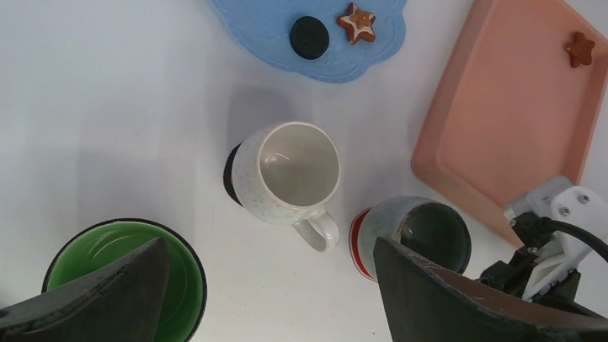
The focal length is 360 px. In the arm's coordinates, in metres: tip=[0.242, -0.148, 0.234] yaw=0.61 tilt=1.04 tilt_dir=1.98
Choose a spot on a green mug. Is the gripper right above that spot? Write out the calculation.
Green mug: pixel (116, 236)
Spot straight below the gripper: (200, 247)
Gap right in the image ≈ -0.071 m
Gap up in the image ≈ 0.008 m
Image right, in the arm's axes = (cos(yaw), sin(yaw)) = (cos(0.61), sin(0.61)) = (0.820, 0.573)
Image up, in the arm's axes = (-sin(yaw), cos(yaw)) = (-0.573, 0.820)
Move = gap right · image right + gap up · image up = -0.071 · (0.820, 0.573) + 0.008 · (-0.573, 0.820) = (-0.063, -0.034) m
New position = tip + move = (0.242, -0.148) + (-0.063, -0.034) = (0.179, -0.182) m
Length of the move = √((-0.063)² + (-0.034)²) = 0.072 m
Lined up (within 0.02 m)? 0.072 ≥ 0.02, so no
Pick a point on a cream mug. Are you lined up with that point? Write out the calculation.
Cream mug: pixel (287, 162)
Spot straight below the gripper: (200, 247)
Gap right in the image ≈ 0.087 m
Gap up in the image ≈ 0.089 m
Image right, in the arm's axes = (cos(yaw), sin(yaw)) = (cos(0.61), sin(0.61)) = (0.820, 0.573)
Image up, in the arm's axes = (-sin(yaw), cos(yaw)) = (-0.573, 0.820)
Move = gap right · image right + gap up · image up = 0.087 · (0.820, 0.573) + 0.089 · (-0.573, 0.820) = (0.020, 0.123) m
New position = tip + move = (0.242, -0.148) + (0.020, 0.123) = (0.262, -0.025) m
Length of the move = √(0.020² + 0.123²) = 0.125 m
Lined up (within 0.02 m)? 0.125 ≥ 0.02, so no
